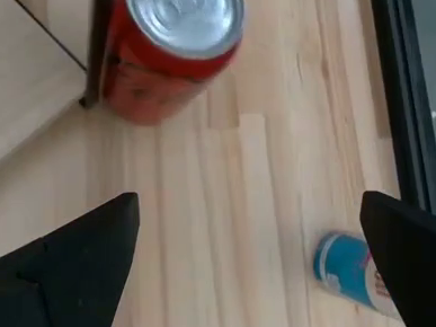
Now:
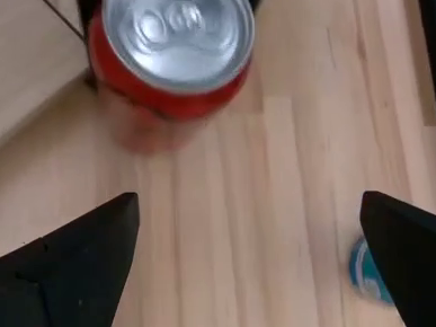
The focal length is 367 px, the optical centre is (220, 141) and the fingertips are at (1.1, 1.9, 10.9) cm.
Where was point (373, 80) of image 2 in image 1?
[335, 98]
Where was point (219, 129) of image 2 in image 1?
[199, 143]
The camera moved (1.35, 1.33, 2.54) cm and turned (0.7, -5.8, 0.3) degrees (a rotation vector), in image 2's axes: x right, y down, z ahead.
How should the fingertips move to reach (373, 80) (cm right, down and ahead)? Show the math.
In image 1: (335, 98)
Lens distortion: small
Corrected for the turn = (335, 98) rotated by (-0.7, 5.8, -0.3) degrees = (377, 100)
Shift in y = 100 − 80 = 20 px
Pixels from centre = 100 − 141 = -41 px
Depth = (focal length × move down − pixels from centre × move ahead) / shift = (367 × 1.33 − (-41) × 2.54) / 20 = (488.11 − (-104.14)) / 20 = 592.25 / 20 = 29.6 cm
Right of the camera = (x − centre x) × depth / focal length = (373 − 220) × 29.6 / 367 = 12.3 cm
Down from the camera = (y − centre y) × depth / focal length = (80 − 141) × 29.6 / 367 = -4.9 cm
From the fingertips = (right, down, depth) − fingertips = (12.3, -4.9, 29.6) − (1.1, 1.9, 10.9) = (11.2, -6.8, 18.7) cm
Would the fingertips close on that exact spot? no
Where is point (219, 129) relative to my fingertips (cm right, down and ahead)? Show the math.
In image 1: (199, 143)
Lens distortion: small
Corrected for the turn = (199, 143) rotated by (-0.7, 5.8, -0.3) degrees = (236, 147)
Shift in y = 147 − 129 = 18 px
Pixels from centre = 147 − 141 = 6 px
Depth = (focal length × move down − pixels from centre × move ahead) / shift = (367 × 1.33 − 6 × 2.54) / 18 = (488.11 − 15.24) / 18 = 472.87 / 18 = 26.3 cm
Right of the camera = (x − centre x) × depth / focal length = (219 − 220) × 26.3 / 367 = -0.1 cm
Down from the camera = (y − centre y) × depth / focal length = (129 − 141) × 26.3 / 367 = -0.9 cm
From the fingertips = (right, down, depth) − fingertips = (-0.1, -0.9, 26.3) − (1.1, 1.9, 10.9) = (-1.2, -2.8, 15.4) cm
Would the fingertips close on that exact spot? no
